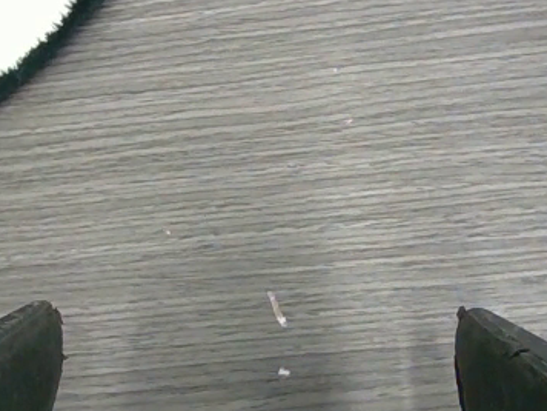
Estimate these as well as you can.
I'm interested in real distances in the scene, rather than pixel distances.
**distance the spot at pixel (394,337) and the spot at pixel (477,91)
No need to be exact.**
0.08 meters

**distance the spot at pixel (301,8) and the spot at pixel (435,394)
No need to be exact.**
0.13 meters

**distance the spot at pixel (49,208) and the spot at pixel (76,91)
No need to be exact.**
0.04 meters

**Is the spot at pixel (49,208) less than 0.1 meters away from where the picture was taken?**
no

